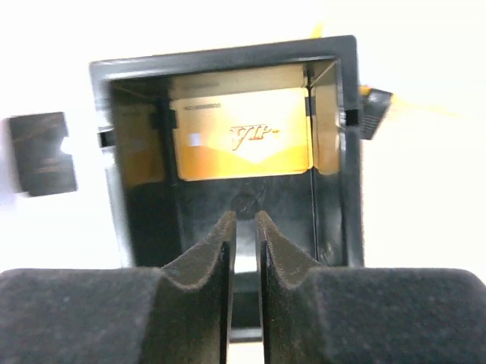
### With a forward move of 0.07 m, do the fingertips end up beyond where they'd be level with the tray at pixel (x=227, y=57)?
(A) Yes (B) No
(A)

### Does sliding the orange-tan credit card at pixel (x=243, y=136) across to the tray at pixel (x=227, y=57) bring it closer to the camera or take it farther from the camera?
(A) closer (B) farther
(A)

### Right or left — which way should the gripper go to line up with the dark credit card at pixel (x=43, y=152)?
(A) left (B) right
(A)

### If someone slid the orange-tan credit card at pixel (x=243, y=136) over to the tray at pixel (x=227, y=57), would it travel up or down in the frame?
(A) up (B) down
(A)

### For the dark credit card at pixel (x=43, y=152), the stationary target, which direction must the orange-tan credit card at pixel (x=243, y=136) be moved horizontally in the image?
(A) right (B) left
(B)

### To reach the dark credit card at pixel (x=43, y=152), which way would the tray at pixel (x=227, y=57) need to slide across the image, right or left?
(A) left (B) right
(A)

